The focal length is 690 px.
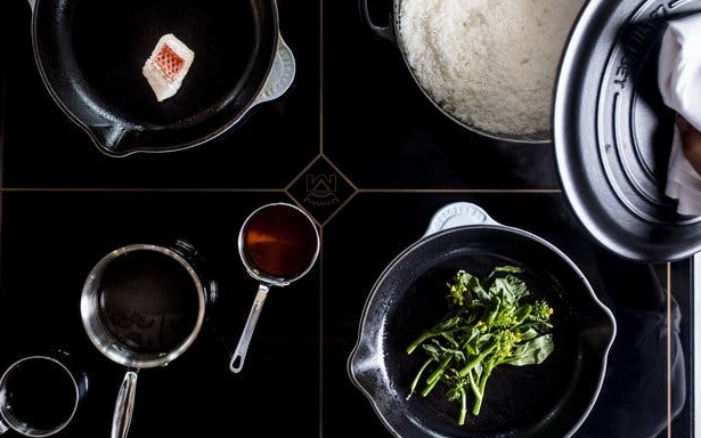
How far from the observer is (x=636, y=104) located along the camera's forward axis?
31.3 inches

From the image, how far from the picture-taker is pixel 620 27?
2.47ft

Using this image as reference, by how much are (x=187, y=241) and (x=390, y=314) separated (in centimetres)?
31

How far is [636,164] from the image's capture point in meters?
0.81

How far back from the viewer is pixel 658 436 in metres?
1.03

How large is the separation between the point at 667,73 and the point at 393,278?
421 millimetres

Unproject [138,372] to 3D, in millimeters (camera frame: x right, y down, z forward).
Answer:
(-303, 218, 976)

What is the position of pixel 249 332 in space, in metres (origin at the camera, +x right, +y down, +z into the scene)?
(-0.14, 0.15, 0.94)

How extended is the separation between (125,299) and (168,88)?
304mm

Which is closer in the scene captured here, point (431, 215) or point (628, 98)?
point (628, 98)

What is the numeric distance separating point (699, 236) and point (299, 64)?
567 millimetres

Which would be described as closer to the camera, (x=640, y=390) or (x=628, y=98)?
(x=628, y=98)

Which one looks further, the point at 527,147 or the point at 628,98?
the point at 527,147

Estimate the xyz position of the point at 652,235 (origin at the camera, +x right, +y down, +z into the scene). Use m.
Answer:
(0.36, 0.02, 0.83)

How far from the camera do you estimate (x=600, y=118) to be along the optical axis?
77 cm

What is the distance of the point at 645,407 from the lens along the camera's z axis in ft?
3.37

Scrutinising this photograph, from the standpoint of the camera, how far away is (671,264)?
1014mm

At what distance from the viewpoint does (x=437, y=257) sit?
3.16 ft

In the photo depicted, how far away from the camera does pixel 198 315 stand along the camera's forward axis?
36.4 inches

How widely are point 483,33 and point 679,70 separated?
261mm

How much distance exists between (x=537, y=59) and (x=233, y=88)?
42 centimetres
